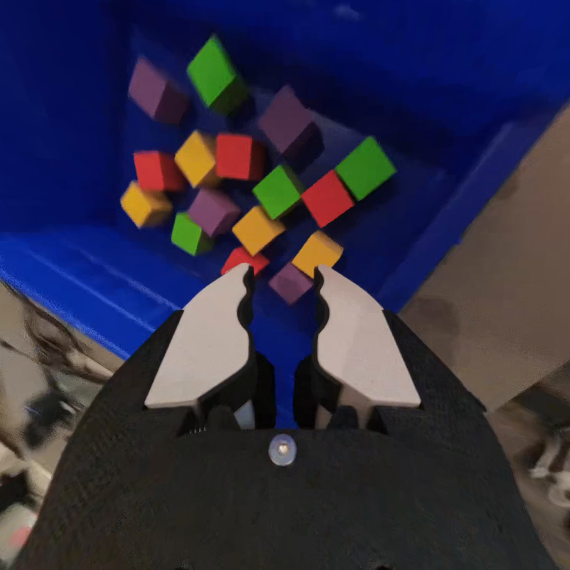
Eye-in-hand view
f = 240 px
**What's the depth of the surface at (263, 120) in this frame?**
Approximately 0.146 metres.

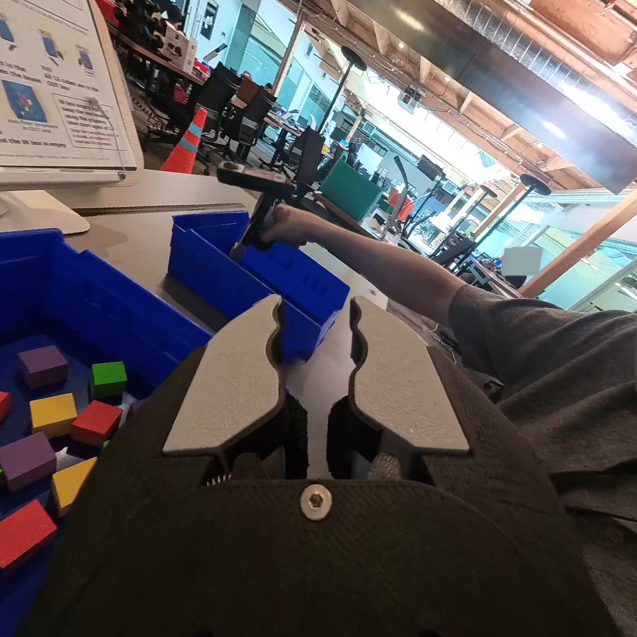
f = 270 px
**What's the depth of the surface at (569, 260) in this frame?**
Approximately 3.442 metres.

